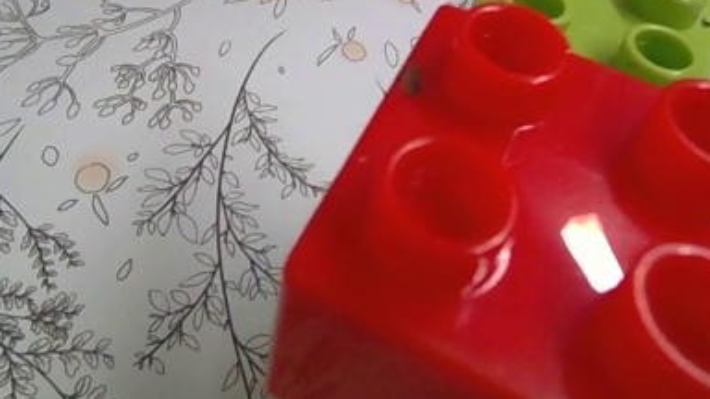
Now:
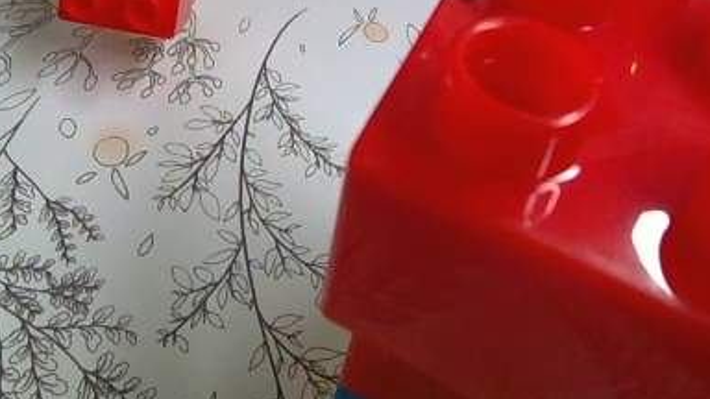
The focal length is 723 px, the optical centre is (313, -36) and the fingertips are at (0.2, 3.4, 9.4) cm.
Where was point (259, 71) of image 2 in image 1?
[238, 94]
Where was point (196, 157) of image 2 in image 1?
[175, 182]
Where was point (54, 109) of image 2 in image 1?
[37, 138]
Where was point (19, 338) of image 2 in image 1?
[0, 365]
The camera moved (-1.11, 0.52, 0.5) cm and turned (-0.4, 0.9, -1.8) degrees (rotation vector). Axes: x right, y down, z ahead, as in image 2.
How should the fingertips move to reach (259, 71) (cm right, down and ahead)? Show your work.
In image 1: (238, 94)
Lens distortion: small
With the camera's turn undone = (238, 94) rotated by (0.4, -0.9, 1.8) degrees = (223, 86)
Disparity in x = 223 - 259 = -36 px
Pixels from centre = 223 - 313 = -90 px
Depth = (focal length * move right - pixels from centre * move ahead) / disparity = (723 * (-1.11) - (-90) * 0.5) / (-36) = (-802.53 - (-45)) / (-36) = -757.53 / (-36) = 21.0 cm
Right of the camera = (x - centre x) * depth / focal length = (259 - 313) * 21.0 / 723 = -1.6 cm
Down from the camera = (y - centre y) * depth / focal length = (71 - (-36)) * 21.0 / 723 = 3.1 cm
From the fingertips = (right, down, depth) - fingertips = (-1.6, 3.1, 21.0) - (0.2, 3.4, 9.4) = (-1.8, -0.3, 11.6) cm
Is that point where the fingertips would close? no
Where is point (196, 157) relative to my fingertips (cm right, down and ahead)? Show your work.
In image 1: (175, 182)
Lens distortion: small
With the camera's turn undone = (175, 182) rotated by (0.4, -0.9, 1.8) degrees = (157, 173)
Disparity in x = 157 - 196 = -39 px
Pixels from centre = 157 - 313 = -156 px
Depth = (focal length * move right - pixels from centre * move ahead) / disparity = (723 * (-1.11) - (-156) * 0.5) / (-39) = (-802.53 - (-78)) / (-39) = -724.53 / (-39) = 18.6 cm
Right of the camera = (x - centre x) * depth / focal length = (196 - 313) * 18.6 / 723 = -3.0 cm
Down from the camera = (y - centre y) * depth / focal length = (157 - (-36)) * 18.6 / 723 = 5.0 cm
From the fingertips = (right, down, depth) - fingertips = (-3.0, 5.0, 18.6) - (0.2, 3.4, 9.4) = (-3.2, 1.6, 9.2) cm
Is that point where the fingertips would close? no
